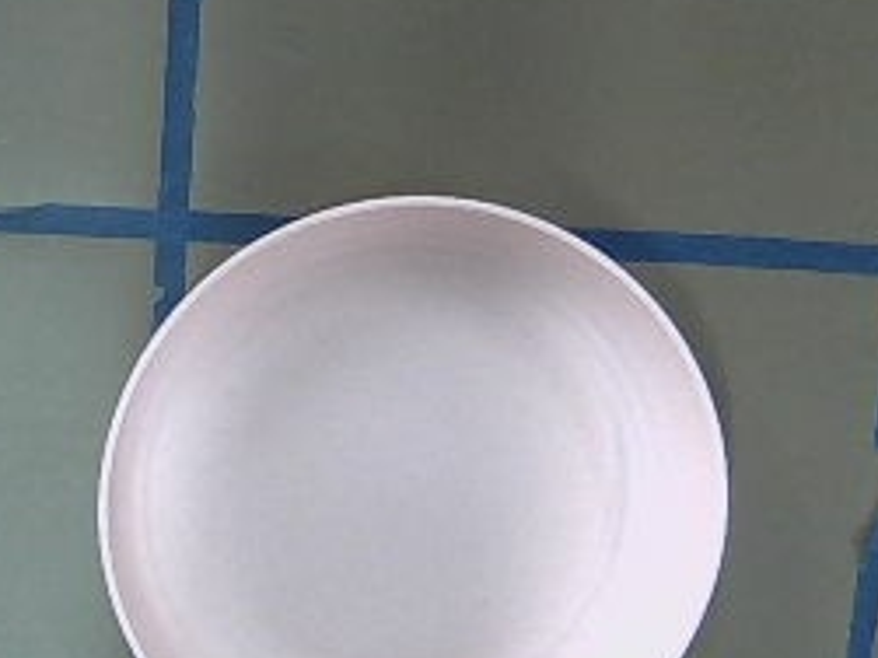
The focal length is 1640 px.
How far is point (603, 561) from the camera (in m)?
0.54
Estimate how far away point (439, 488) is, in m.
0.53
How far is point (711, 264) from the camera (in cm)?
52.9
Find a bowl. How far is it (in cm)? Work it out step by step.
Position in the image: (411, 484)
Endpoints: (99, 504), (725, 504)
Size in the image = 725 − 99 = 626 px
Actual size ≈ 19.7 cm
Distance from the camera = focal length × actual size / size in the image = 1640 × 19.7 / 626 = 51.6 cm
